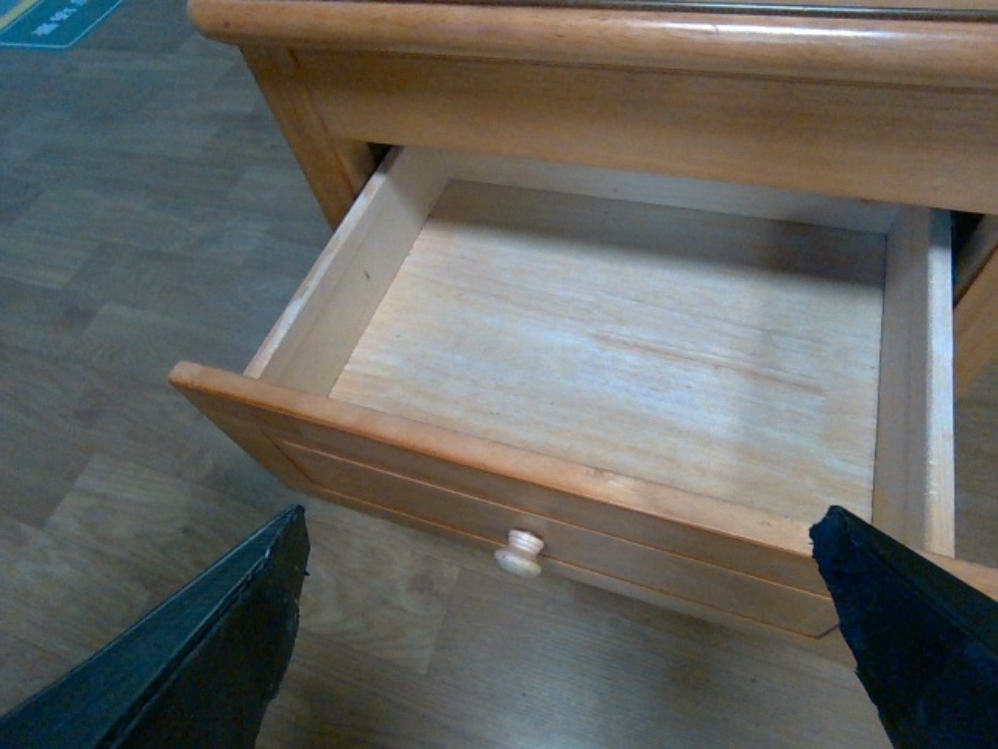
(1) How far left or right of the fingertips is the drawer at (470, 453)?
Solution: Left 21 millimetres.
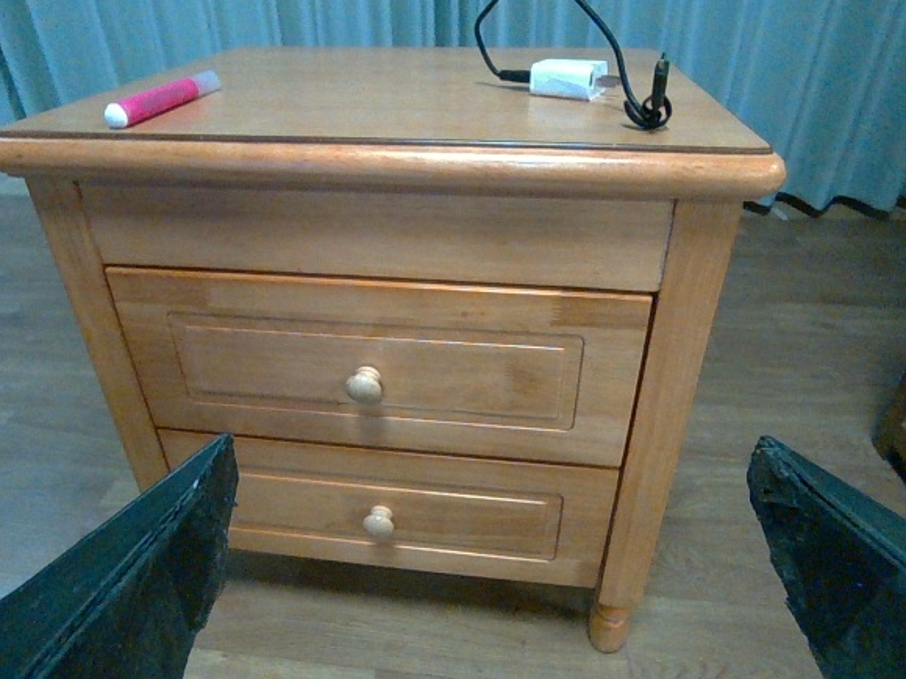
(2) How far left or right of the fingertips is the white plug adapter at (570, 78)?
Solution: Right 90 millimetres.
